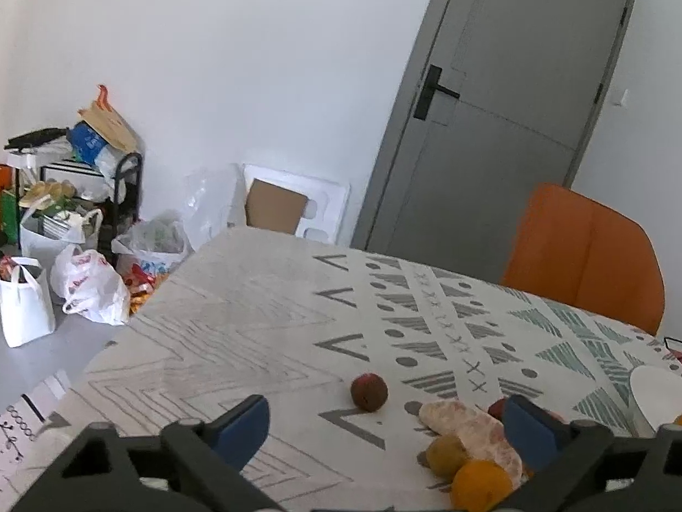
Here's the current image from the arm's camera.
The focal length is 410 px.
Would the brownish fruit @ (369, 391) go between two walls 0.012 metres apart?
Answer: No.
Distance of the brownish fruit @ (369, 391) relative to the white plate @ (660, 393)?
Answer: 0.35 metres.
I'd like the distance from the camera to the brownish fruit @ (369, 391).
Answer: 0.27 metres.
